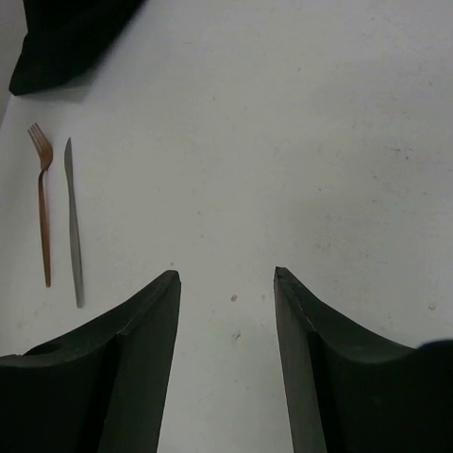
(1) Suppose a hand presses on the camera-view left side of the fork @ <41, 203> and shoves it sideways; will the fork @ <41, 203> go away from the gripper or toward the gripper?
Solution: Toward the gripper.
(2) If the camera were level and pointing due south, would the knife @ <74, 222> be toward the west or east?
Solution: East.
